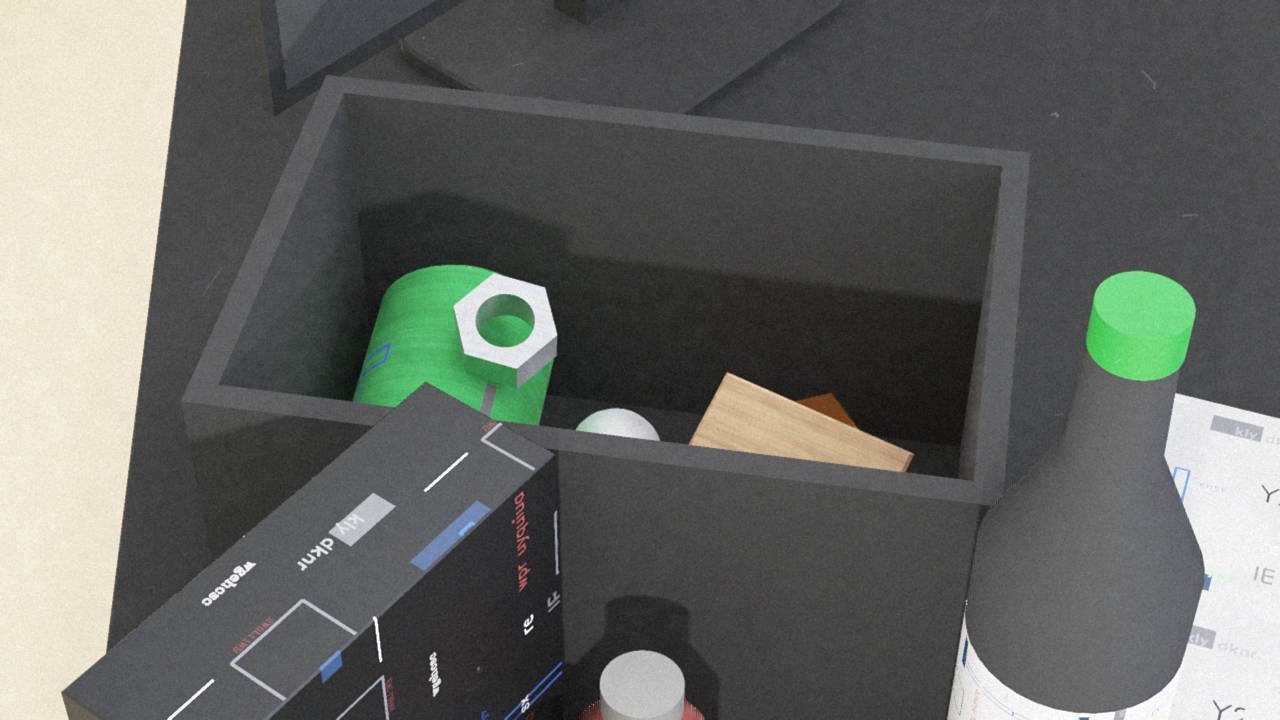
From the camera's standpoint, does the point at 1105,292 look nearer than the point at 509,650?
Yes

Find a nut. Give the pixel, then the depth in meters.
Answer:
(502, 303), 0.950 meters

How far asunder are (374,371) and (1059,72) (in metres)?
0.486

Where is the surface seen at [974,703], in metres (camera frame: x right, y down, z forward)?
(0.116, 0.119, 0.793)

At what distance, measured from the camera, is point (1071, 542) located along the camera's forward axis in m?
0.728

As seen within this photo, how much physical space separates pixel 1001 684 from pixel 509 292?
281 millimetres

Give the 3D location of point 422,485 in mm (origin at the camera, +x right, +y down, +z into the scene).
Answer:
(-73, 42, 769)

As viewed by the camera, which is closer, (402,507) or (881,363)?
(402,507)

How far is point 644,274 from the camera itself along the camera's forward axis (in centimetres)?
101.2

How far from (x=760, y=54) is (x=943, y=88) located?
0.102m

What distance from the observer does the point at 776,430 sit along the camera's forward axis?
0.892m

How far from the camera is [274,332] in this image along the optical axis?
0.909 m

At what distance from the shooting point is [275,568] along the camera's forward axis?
74.2cm

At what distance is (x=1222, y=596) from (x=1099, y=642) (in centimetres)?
25.9

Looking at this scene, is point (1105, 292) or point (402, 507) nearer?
point (1105, 292)

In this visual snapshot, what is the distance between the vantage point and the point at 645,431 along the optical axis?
39.64 inches

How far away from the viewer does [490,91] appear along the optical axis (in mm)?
1232

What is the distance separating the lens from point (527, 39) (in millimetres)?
1266
